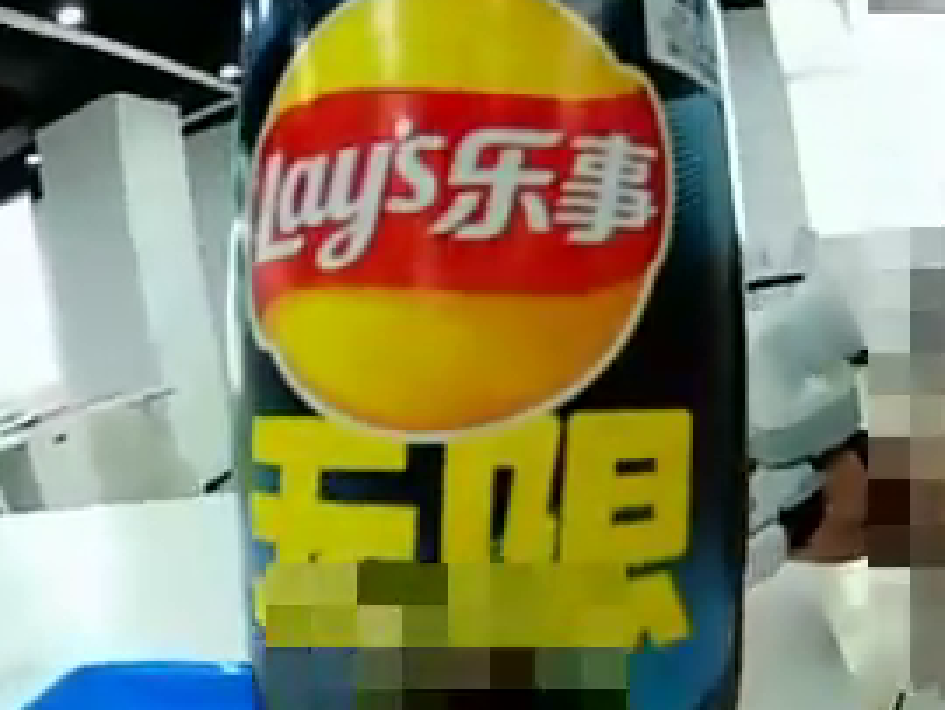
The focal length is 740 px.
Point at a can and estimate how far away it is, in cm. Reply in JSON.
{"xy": [488, 344], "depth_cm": 6.8}
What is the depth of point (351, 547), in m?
0.071
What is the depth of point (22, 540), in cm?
84.2
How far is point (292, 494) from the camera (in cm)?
7.3
